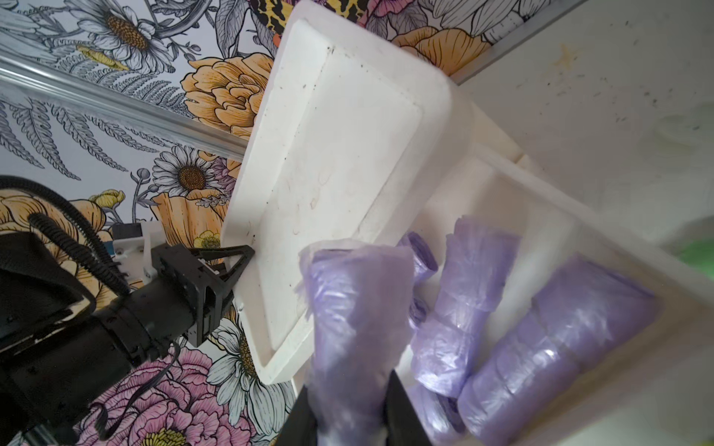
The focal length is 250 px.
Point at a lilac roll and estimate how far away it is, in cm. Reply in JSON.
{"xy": [591, 309], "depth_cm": 11.2}
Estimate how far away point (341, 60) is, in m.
0.212
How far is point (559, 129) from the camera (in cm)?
29.0
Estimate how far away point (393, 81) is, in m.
0.136
